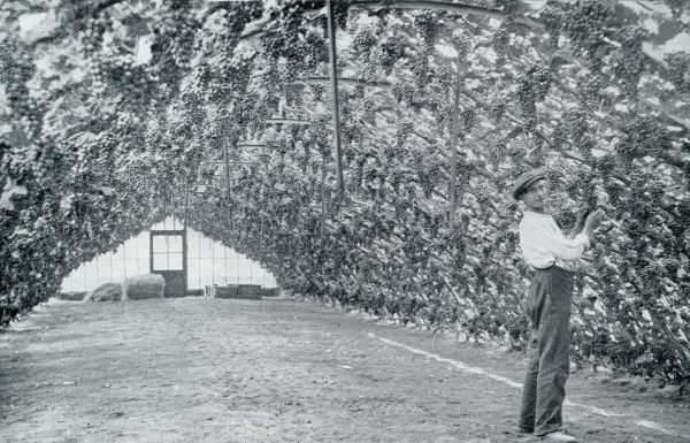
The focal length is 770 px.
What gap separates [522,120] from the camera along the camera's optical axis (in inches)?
315

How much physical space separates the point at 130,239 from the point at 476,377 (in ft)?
102

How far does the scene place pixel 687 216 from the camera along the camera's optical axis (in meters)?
6.40

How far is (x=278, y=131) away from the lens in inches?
560

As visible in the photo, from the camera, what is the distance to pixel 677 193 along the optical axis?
6461 millimetres

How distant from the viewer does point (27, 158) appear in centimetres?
565

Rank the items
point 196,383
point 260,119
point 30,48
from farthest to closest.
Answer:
point 260,119, point 196,383, point 30,48

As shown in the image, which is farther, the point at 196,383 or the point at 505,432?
the point at 196,383

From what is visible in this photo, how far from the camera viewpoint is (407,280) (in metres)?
15.2

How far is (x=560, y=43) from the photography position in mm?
6191

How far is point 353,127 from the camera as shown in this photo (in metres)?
11.1

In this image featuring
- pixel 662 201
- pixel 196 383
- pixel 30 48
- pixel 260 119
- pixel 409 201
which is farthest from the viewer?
pixel 409 201

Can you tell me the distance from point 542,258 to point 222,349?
713 cm

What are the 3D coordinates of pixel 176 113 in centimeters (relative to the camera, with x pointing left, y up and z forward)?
(180, 116, 822)

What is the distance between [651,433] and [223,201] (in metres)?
20.4

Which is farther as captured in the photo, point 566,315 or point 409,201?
point 409,201

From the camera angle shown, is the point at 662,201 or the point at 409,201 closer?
the point at 662,201

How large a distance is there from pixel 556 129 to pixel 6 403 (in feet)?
19.5

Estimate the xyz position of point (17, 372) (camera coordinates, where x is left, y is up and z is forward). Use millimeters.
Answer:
(4141, -1907, 9711)

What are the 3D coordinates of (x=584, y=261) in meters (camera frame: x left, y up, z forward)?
(-2.76, -0.46, 8.82)

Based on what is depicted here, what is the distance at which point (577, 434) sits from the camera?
598cm

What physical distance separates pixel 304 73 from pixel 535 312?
15.2 feet

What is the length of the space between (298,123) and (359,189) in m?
1.64
